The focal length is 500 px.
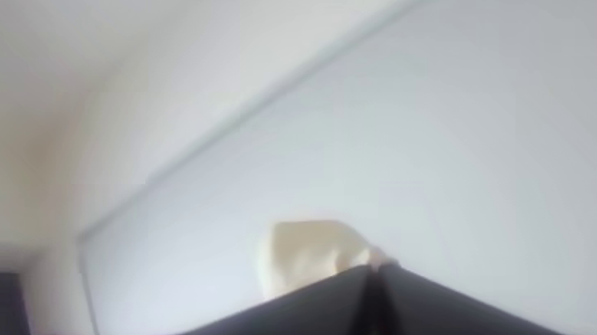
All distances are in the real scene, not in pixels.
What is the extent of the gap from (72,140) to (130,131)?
285mm

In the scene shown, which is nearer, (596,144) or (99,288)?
(596,144)

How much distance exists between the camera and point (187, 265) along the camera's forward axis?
1.044 meters

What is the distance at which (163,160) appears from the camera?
1.106 metres

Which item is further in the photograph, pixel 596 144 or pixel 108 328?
pixel 108 328

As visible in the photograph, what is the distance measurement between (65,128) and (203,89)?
0.568 meters

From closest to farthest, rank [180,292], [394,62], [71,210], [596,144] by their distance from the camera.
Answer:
[596,144] → [394,62] → [180,292] → [71,210]

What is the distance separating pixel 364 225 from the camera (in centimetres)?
83.7

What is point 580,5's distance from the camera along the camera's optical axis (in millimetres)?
678

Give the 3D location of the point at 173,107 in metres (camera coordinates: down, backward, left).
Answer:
(-0.135, -1.111, 0.291)

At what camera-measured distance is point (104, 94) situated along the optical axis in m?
1.273

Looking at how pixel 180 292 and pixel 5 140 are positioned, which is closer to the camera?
pixel 180 292

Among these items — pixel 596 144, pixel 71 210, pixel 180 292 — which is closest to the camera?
pixel 596 144

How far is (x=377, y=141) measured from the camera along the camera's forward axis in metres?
0.841

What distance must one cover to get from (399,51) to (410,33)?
0.037 m

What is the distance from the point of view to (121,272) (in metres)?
1.165

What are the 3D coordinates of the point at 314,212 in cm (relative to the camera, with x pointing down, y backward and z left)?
(8.0, -89.1, -2.8)

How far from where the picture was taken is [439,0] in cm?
81.1

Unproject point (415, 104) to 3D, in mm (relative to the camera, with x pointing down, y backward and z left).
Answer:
(-107, -814, -195)

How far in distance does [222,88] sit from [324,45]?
0.251 m

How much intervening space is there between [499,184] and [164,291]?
2.481 ft

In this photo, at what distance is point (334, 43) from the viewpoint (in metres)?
0.905

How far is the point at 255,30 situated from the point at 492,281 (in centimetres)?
67.8
